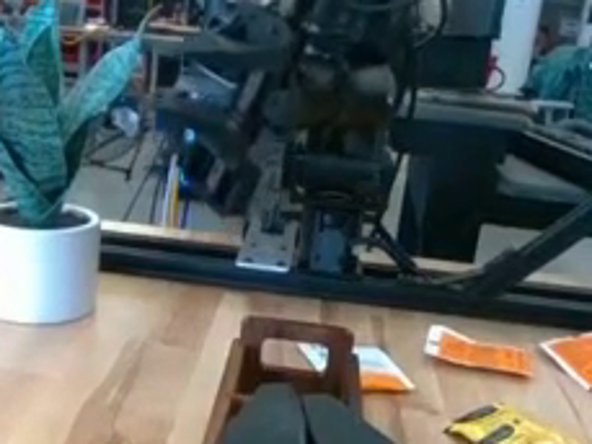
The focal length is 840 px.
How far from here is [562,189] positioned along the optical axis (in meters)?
1.17

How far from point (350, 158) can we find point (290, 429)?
2.058 ft

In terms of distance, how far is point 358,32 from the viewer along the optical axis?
60.4 cm

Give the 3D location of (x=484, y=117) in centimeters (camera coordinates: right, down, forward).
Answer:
(24.8, -13.7, 115.1)

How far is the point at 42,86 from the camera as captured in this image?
593 mm

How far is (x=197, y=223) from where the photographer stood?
83.6 cm

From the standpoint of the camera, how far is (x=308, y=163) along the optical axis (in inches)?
28.52

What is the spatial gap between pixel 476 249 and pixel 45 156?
2.340 feet

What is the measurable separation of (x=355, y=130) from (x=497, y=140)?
1.665 feet

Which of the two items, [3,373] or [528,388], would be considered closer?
[3,373]

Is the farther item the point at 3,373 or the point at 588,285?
the point at 588,285

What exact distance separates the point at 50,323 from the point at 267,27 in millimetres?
275

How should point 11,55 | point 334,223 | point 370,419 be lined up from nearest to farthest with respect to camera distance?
point 370,419 → point 11,55 → point 334,223

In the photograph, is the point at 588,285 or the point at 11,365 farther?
the point at 588,285

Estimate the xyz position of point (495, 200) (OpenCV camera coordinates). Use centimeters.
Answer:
(26.5, -2.8, 115.9)

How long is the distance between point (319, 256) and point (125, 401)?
29.4 cm

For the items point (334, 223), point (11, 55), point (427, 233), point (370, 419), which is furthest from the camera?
point (427, 233)

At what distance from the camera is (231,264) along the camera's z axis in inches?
29.49

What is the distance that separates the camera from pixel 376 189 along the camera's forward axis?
0.74 meters

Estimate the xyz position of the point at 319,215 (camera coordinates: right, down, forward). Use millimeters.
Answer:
(19, -5, 753)

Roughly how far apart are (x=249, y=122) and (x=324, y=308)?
192 millimetres

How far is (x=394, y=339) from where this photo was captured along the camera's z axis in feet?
2.12

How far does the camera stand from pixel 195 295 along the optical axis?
69.6 centimetres
